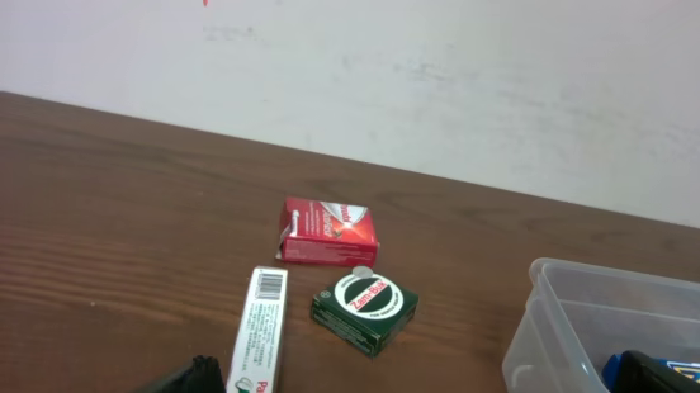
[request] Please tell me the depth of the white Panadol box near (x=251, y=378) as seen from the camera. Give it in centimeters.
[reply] 21.7 centimeters
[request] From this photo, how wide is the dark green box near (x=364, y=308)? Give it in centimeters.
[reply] 6.4 centimeters
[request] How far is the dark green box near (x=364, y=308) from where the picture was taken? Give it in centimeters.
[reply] 31.9 centimeters
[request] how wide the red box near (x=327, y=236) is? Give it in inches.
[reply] 3.5 inches
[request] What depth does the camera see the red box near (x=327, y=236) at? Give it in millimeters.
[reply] 378 millimeters
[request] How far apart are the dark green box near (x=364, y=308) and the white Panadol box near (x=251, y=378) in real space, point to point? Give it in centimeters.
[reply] 11.5 centimeters
